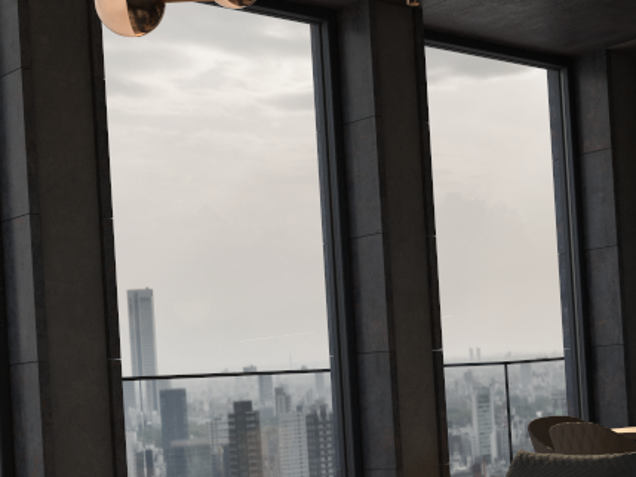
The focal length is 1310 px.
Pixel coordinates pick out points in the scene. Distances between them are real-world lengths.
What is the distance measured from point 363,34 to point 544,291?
2031mm

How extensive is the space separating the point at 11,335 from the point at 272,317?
1.42m

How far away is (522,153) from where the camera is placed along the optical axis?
7869mm

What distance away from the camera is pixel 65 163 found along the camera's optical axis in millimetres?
5642

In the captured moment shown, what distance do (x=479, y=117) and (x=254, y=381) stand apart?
226 cm

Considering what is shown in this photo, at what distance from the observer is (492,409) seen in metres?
7.44

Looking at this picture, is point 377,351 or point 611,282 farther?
point 611,282

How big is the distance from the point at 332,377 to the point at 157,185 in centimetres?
135

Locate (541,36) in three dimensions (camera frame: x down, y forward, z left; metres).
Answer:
(-1.17, 7.68, -1.30)

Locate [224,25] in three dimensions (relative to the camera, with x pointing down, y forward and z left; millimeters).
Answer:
(-1026, 6597, 446)

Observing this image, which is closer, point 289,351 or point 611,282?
point 289,351

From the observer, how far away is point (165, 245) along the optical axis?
6210 mm

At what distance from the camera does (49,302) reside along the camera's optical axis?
18.1 feet

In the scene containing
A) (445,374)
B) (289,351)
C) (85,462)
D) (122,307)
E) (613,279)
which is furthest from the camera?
(613,279)

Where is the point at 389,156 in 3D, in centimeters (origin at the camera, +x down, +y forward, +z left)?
(-42, 681, -37)

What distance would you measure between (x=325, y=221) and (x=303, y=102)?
612 mm

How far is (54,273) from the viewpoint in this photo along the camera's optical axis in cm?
554

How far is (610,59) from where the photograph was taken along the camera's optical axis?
8029 millimetres

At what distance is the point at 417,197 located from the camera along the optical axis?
272 inches

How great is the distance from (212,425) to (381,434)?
0.91m

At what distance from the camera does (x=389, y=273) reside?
667 cm

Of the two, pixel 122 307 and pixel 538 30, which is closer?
pixel 122 307

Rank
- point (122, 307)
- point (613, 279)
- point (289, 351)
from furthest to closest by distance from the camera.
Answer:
1. point (613, 279)
2. point (289, 351)
3. point (122, 307)
